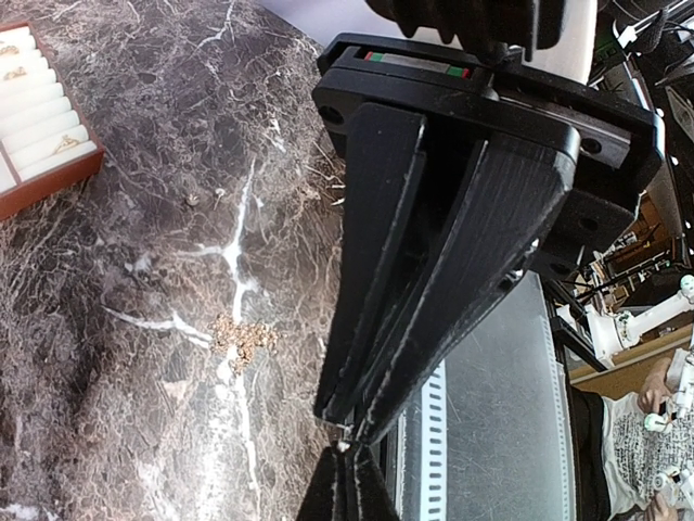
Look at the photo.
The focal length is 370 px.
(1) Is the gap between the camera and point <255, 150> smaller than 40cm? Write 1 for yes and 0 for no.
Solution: 1
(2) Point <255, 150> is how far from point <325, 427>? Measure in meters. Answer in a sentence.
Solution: The segment joining point <325, 427> and point <255, 150> has a length of 0.237m.
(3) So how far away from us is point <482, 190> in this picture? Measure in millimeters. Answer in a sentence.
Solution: Measured from the camera, point <482, 190> is 74mm away.
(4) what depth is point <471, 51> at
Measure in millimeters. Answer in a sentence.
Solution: The z-distance from the camera to point <471, 51> is 75mm.
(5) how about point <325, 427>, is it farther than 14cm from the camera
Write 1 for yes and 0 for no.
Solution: 1
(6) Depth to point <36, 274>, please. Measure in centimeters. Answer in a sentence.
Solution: Looking through the camera, point <36, 274> is about 16.2cm away.
